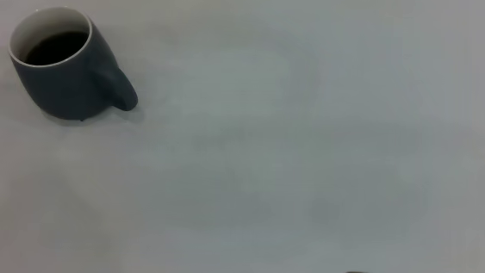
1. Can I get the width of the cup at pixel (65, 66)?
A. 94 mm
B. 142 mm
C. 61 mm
A
